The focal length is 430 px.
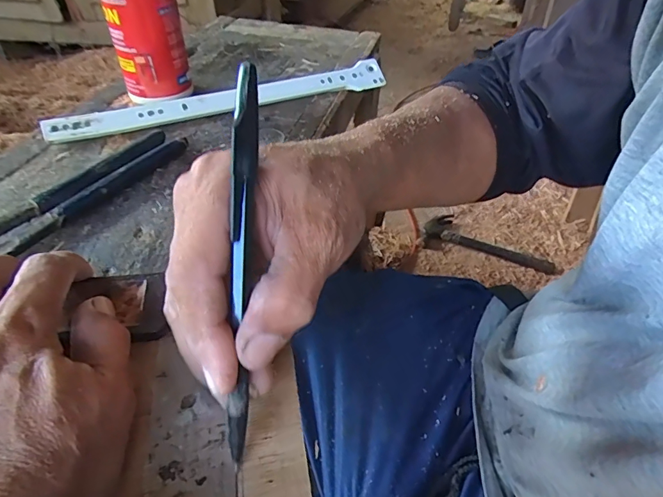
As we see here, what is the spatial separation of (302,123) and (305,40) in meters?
0.241

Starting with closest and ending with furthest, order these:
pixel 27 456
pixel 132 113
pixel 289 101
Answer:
pixel 27 456, pixel 132 113, pixel 289 101

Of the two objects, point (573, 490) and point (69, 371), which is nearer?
point (69, 371)

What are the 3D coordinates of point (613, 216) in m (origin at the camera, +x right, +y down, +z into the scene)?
(0.155, -0.018, 0.237)

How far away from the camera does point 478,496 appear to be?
1.279ft

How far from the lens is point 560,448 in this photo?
0.265 meters

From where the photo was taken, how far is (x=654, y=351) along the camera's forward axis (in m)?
0.220

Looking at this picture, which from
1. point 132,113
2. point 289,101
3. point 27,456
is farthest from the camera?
point 289,101

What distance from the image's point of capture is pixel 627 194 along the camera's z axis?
0.226 m

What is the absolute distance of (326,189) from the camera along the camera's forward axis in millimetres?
182

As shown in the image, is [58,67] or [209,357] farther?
[58,67]

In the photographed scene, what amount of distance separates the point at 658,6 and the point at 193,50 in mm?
516

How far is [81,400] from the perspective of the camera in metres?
0.155

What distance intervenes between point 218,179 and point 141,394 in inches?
4.24

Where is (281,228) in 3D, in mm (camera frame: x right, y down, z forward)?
(-20, -8, 172)

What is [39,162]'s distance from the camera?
1.217 feet

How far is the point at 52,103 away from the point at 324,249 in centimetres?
115.0

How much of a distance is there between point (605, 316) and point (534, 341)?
8.0 centimetres

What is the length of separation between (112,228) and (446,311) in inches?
12.97

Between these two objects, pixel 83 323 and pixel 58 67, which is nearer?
pixel 83 323

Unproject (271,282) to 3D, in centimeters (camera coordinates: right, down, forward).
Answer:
(-2.3, 1.3, 16.3)

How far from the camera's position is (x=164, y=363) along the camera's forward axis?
208mm

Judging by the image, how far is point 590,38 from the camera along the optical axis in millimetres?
264
